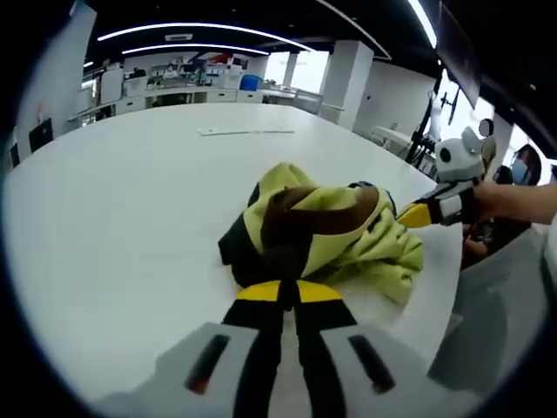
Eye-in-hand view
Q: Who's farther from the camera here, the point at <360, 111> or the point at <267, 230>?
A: The point at <360, 111>, by depth.
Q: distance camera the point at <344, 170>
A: Roughly 0.39 meters from the viewpoint.
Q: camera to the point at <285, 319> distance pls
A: Its depth is about 0.12 meters.
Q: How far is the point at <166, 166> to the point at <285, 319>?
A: About 0.29 meters apart.
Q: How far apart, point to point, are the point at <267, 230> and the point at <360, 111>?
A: Around 5.70 meters, point to point.
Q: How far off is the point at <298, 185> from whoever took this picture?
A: The point at <298, 185> sits about 0.19 meters away.
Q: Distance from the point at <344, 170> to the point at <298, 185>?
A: Close to 0.24 meters.
